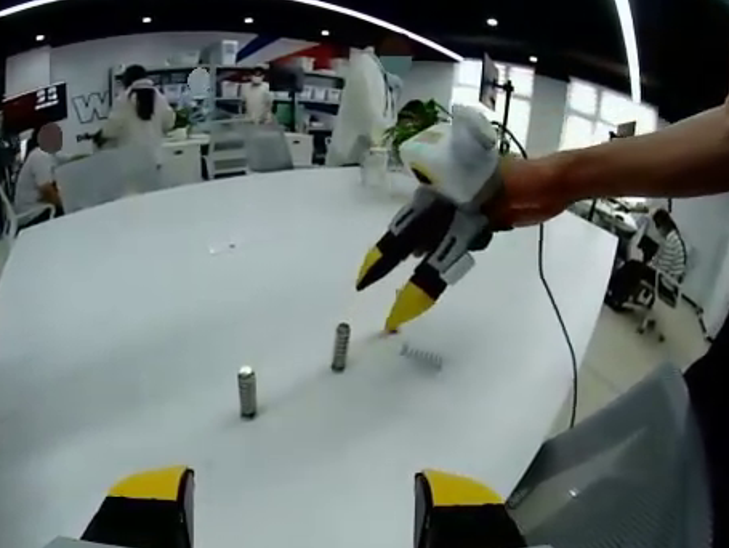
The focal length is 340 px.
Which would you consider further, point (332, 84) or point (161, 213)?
point (332, 84)

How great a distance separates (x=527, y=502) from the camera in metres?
0.25

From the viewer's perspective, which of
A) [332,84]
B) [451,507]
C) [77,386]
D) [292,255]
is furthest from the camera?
[332,84]

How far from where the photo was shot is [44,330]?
0.31 m

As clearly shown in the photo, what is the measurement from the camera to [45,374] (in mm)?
253

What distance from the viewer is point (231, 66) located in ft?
15.38

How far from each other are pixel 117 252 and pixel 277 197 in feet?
1.64

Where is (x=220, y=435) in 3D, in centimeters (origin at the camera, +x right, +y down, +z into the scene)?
(-12.6, 14.2, 25.6)

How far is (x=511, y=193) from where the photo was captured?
28.9 centimetres

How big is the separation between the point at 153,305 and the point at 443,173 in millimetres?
408

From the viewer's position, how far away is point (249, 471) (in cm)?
23.0

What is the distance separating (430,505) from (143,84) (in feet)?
9.06

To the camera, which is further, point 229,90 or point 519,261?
point 229,90

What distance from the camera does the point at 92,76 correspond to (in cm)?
346.7

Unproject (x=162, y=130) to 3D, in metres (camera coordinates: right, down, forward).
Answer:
(-1.470, -1.163, 2.102)

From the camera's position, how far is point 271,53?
505.4cm

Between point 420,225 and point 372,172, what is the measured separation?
2.860 feet

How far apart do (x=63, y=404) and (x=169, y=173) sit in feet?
9.44

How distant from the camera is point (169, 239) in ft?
2.02

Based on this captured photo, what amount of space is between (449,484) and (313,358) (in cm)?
29.5

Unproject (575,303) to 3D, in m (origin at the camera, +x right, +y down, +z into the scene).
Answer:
(0.452, 0.045, 0.619)

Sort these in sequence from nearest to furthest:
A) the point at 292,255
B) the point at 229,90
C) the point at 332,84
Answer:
the point at 292,255 → the point at 229,90 → the point at 332,84

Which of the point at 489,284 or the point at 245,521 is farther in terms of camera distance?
the point at 489,284
